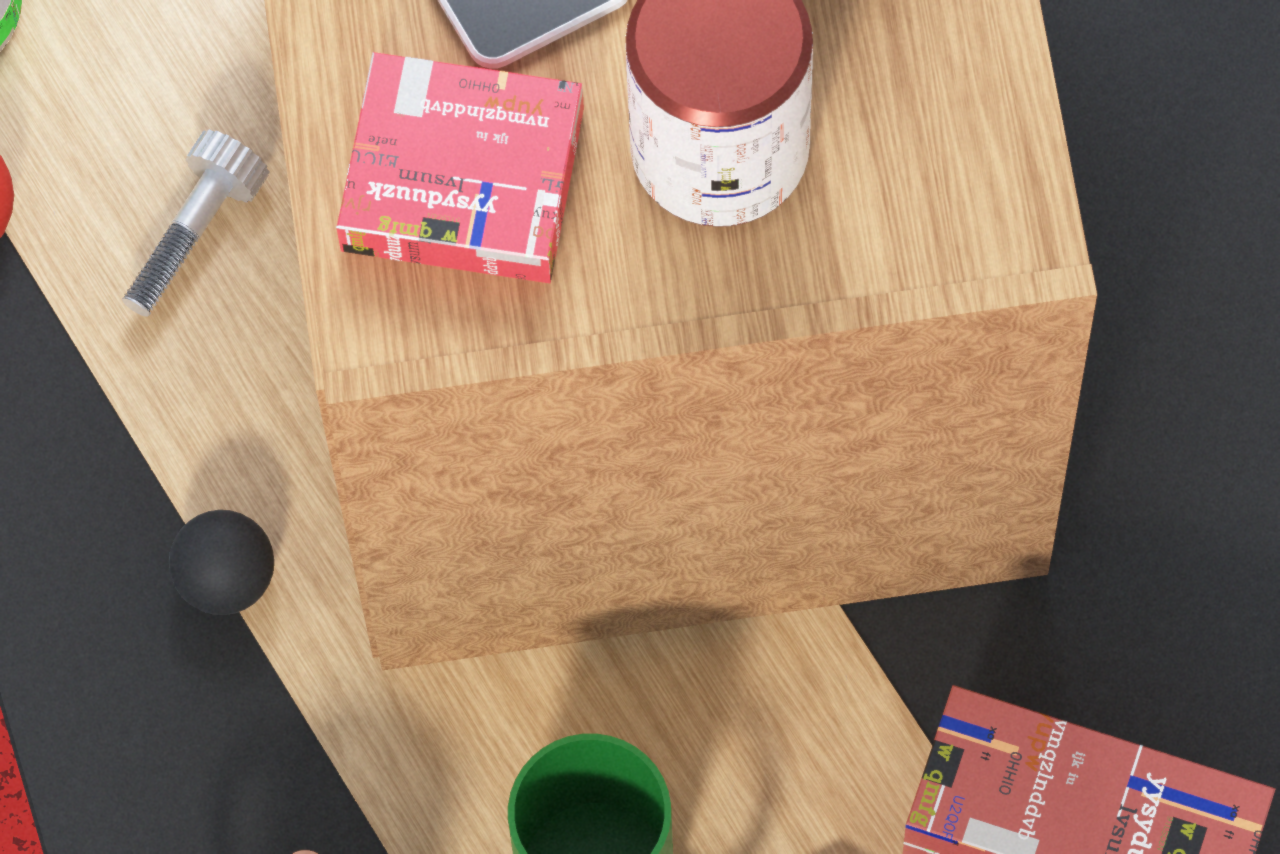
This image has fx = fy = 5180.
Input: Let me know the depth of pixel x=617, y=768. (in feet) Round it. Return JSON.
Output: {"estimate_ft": 8}
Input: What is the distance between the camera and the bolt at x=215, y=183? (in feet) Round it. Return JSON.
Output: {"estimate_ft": 8}
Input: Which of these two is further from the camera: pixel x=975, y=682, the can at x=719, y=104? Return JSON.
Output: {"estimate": "pixel x=975, y=682"}
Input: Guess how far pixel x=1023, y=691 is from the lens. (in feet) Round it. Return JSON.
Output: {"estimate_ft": 8}
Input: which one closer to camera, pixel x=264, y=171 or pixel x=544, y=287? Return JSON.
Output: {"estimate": "pixel x=544, y=287"}
